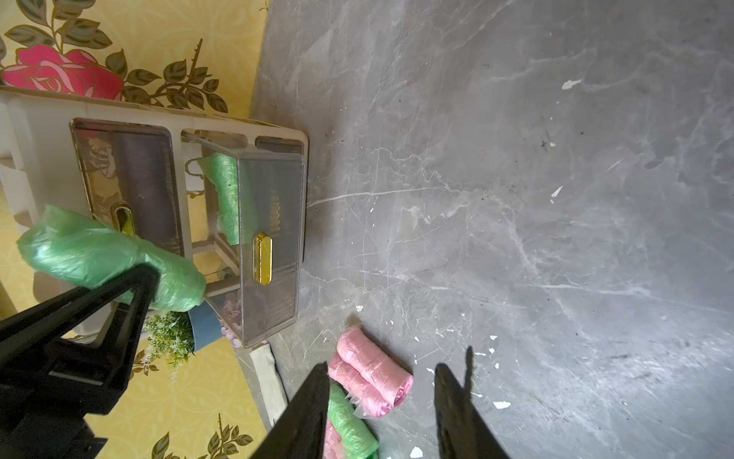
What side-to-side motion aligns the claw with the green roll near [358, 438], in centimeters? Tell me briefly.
My estimate is 2.6 centimeters left.
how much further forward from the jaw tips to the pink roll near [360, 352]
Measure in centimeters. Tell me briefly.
16.5 centimeters.
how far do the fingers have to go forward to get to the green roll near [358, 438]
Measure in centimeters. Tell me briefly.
About 13.7 centimeters along the axis.
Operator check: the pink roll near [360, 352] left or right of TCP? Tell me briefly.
Left for the pink roll near [360, 352].
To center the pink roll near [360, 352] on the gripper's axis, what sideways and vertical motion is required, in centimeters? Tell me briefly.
You'd move 2.0 centimeters left and 18.6 centimeters down.
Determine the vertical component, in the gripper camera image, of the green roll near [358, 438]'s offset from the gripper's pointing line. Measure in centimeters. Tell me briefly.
A correction of 31.2 centimeters down.
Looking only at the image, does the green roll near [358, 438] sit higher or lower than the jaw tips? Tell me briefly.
The green roll near [358, 438] is lower in the image.
